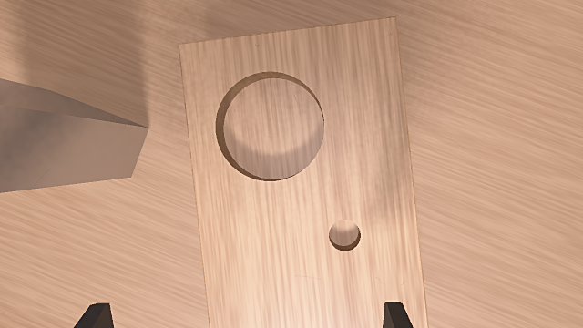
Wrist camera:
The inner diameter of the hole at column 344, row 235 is 0.009 meters.
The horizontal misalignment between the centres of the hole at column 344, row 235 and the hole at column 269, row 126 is 0.039 meters.
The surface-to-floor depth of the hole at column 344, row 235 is 0.008 meters.
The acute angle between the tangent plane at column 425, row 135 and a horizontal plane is 0°.
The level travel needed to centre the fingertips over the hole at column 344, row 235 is 0.027 meters.
